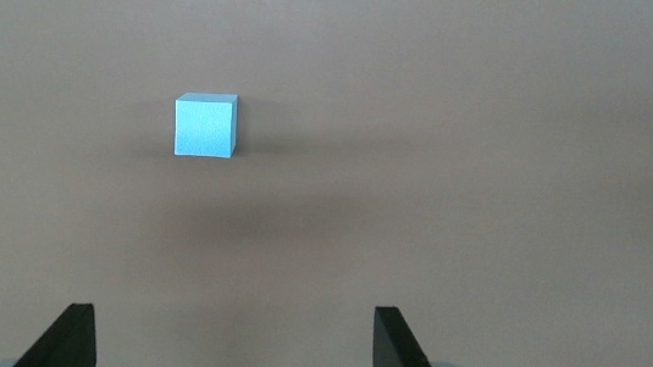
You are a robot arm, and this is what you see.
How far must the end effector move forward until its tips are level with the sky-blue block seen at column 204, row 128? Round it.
0.32 m.
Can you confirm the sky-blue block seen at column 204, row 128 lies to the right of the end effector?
Nope
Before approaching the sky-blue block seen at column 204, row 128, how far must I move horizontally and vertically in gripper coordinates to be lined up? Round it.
Left 0.05 m and up 0.04 m.
